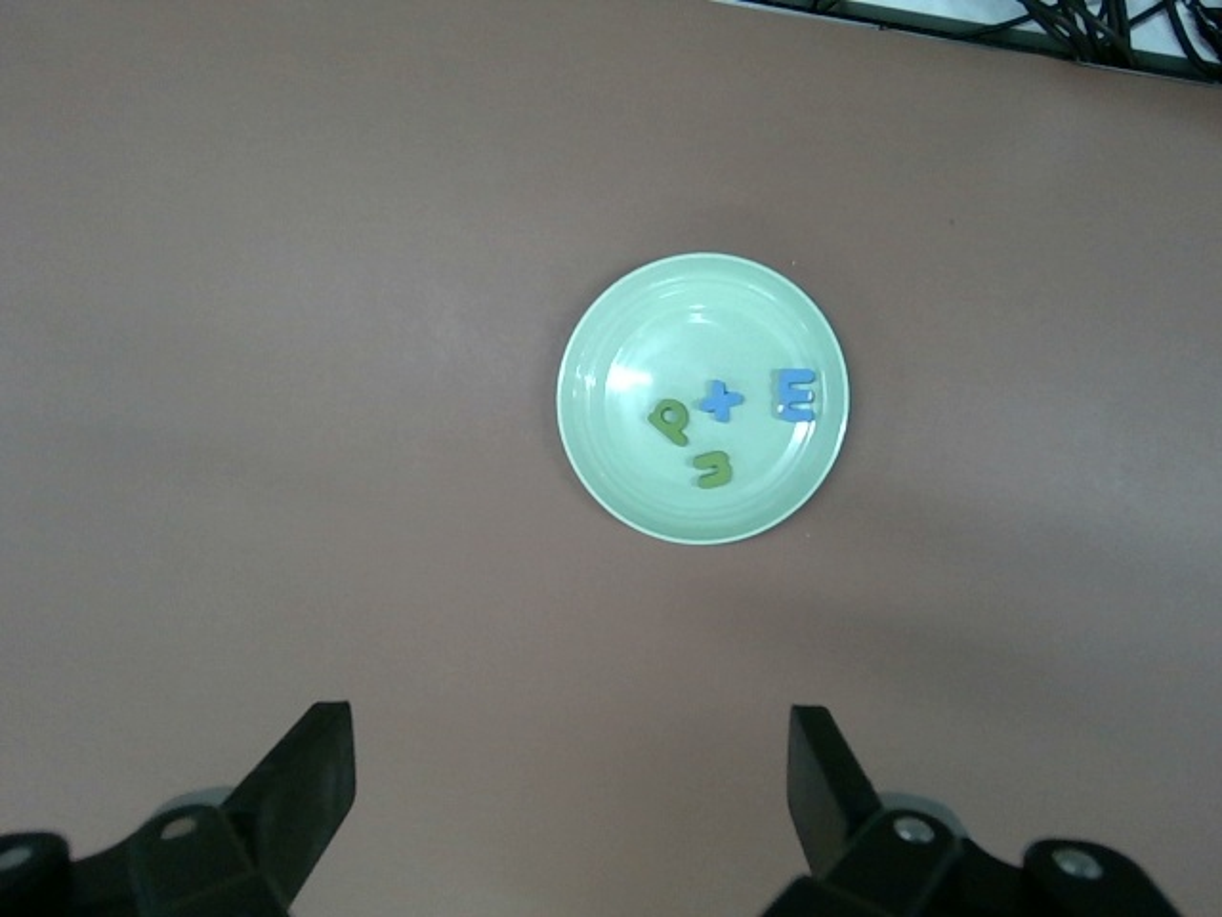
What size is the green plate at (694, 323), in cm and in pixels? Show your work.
Actual size ≈ 19.9 cm
Edges: (558, 399), (848, 399)
Size in pixels = 848 − 558 = 290 px
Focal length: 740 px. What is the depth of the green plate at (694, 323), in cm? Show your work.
Distance = focal length × actual size ÷ size in pixels = 740 × 19.9 ÷ 290 = 50.8 cm
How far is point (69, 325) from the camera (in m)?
0.582
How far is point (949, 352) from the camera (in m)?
0.514
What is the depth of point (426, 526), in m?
0.562
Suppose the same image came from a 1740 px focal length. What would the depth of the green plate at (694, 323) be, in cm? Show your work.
Distance = focal length × actual size ÷ size in pixels = 1740 × 19.9 ÷ 290 = 119.4 cm
